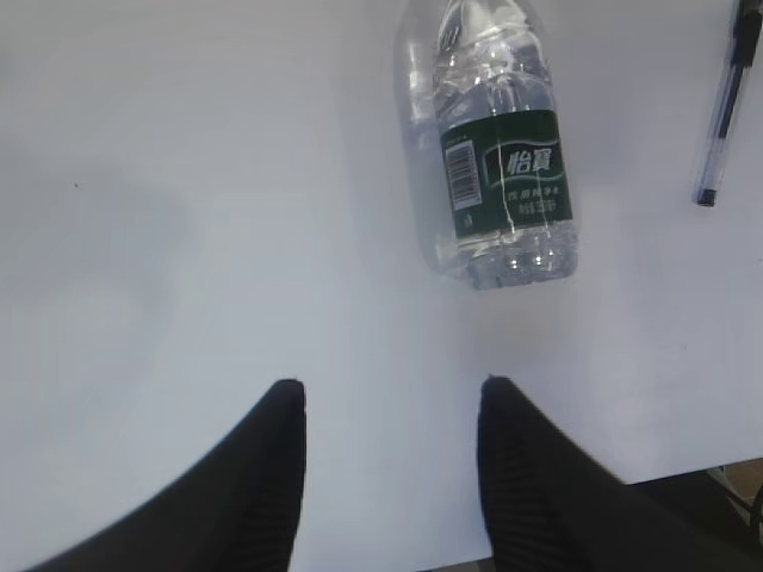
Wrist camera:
How far is the bottle near (494, 94) beyond where the jaws currently end, along the gripper axis?
Options: 190 mm | 114 mm

190 mm

Give me the side offset to the bottle near (494, 94), measured from the fingertips.
Options: 50 mm left | 50 mm right

50 mm right

In the wrist camera's image, what's the vertical gap between the bottle near (494, 94) and the gripper's pointing direction?
Options: 49 mm down | 49 mm up

49 mm up

